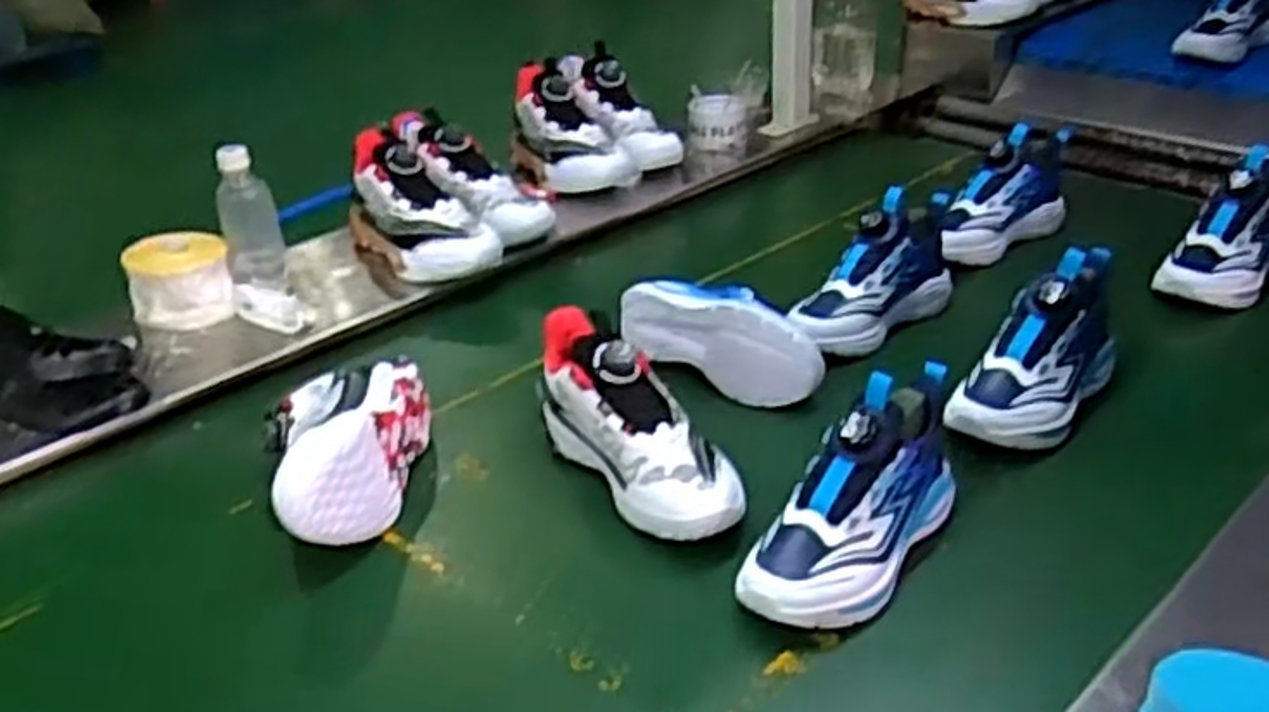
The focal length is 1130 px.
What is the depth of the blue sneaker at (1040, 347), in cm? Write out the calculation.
Edge pixels: (1109, 249), (985, 442)
Physical span across the line of sight: about 20.0 cm
Span in pixels = sqrt((1109 - 985)^2 + (442 - 249)^2) = 229 px
Distance from the camera = focal length * physical span / span in pixels = 1130 * 20.0 / 229 = 98.7 cm
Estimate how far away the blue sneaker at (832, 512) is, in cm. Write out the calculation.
Edge pixels: (945, 364), (780, 623)
Physical span across the line of sight: about 22.5 cm
Span in pixels = sqrt((945 - 780)^2 + (623 - 364)^2) = 307 px
Distance from the camera = focal length * physical span / span in pixels = 1130 * 22.5 / 307 = 82.8 cm
